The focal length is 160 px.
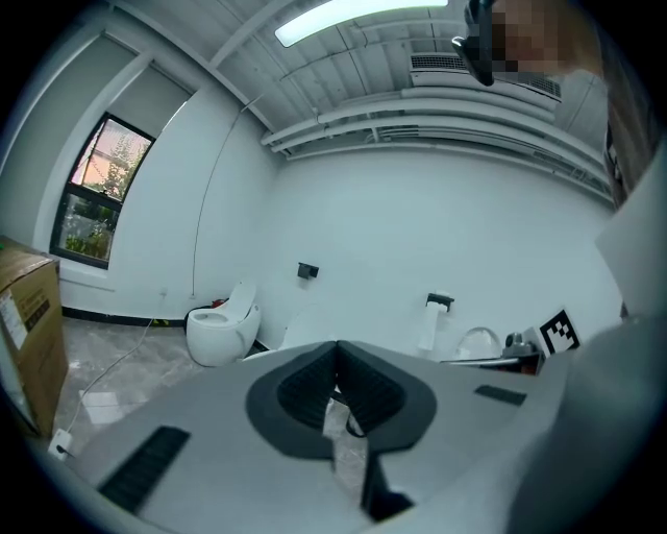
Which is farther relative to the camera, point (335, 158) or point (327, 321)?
point (335, 158)

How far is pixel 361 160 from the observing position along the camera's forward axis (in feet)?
4.953

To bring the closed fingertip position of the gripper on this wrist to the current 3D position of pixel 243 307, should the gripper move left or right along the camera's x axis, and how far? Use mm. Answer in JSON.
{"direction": "left", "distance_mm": 826}

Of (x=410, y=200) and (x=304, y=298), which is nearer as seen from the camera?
(x=410, y=200)

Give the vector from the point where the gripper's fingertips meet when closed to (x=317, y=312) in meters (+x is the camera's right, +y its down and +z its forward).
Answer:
(-0.125, 0.273, 0.970)

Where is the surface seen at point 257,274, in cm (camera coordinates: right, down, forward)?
(-92.4, 10.7, 180.4)

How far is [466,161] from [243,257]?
271.8 cm

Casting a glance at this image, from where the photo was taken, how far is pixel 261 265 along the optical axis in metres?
1.809

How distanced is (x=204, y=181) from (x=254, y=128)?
0.993m

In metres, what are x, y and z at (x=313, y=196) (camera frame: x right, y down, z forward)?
(-0.232, -0.781, 1.674)

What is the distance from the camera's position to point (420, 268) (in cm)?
108.8

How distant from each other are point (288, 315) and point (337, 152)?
1952mm

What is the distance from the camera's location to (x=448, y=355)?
0.875m

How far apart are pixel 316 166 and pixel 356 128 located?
27.50 inches

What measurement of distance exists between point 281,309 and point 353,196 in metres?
1.343

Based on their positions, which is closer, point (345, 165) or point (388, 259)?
point (388, 259)

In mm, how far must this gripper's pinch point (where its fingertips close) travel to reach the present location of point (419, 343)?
1030

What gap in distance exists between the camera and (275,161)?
1.976 meters

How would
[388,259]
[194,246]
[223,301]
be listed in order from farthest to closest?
[223,301] > [194,246] > [388,259]

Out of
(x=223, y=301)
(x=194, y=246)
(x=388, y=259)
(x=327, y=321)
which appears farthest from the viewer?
(x=223, y=301)

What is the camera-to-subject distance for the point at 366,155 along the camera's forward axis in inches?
58.77

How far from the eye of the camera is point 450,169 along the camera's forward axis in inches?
42.98

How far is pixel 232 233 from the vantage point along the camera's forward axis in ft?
5.662

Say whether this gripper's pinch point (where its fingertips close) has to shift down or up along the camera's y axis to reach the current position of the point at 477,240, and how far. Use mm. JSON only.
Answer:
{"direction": "up", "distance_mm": 246}

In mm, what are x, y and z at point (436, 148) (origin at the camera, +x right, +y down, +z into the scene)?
(958, -1103, 1117)

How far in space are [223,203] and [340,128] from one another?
4.986ft

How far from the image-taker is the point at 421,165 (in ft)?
3.991
